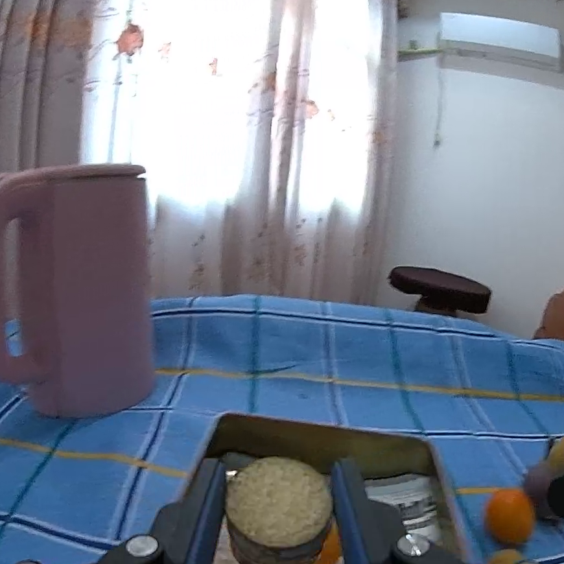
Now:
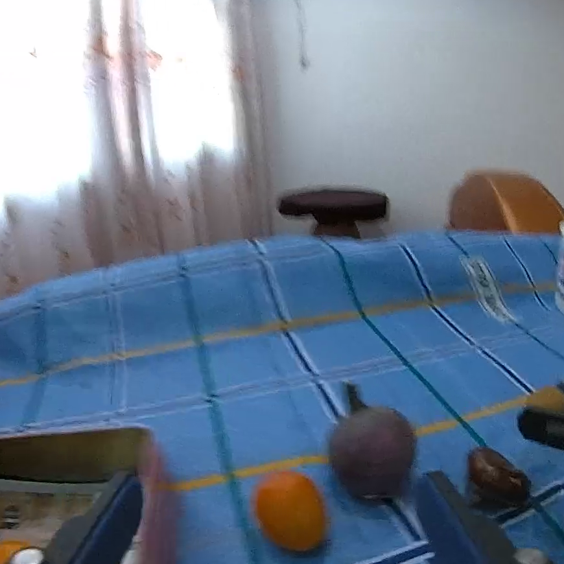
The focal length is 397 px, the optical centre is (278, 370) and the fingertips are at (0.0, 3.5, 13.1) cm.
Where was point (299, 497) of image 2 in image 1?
[519, 508]
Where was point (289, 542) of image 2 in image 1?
[509, 538]
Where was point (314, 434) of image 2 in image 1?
[501, 474]
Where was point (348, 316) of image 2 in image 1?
[508, 395]
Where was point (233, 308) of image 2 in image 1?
[428, 366]
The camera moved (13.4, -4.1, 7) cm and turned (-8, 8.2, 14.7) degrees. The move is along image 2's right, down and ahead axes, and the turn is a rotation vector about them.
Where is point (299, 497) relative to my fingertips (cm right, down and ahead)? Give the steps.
In image 1: (519, 508)
Lens distortion: too large to triangulate
Depth ≈ 17.6 cm
Right of the camera ≈ 1.0 cm
Down from the camera ≈ 5.8 cm
From the fingertips = (right, down, depth) - fingertips = (1.0, 5.8, 17.6) - (0.0, 3.5, 13.1) = (1.0, 2.3, 4.5) cm
Would closing now pinch that exact spot? no
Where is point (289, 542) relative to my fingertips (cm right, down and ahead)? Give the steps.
In image 1: (509, 538)
Lens distortion: too large to triangulate
Depth ≈ 17.2 cm
Right of the camera ≈ 0.5 cm
Down from the camera ≈ 8.0 cm
From the fingertips = (right, down, depth) - fingertips = (0.5, 8.0, 17.2) - (0.0, 3.5, 13.1) = (0.5, 4.5, 4.1) cm
Would closing now pinch that exact spot? no
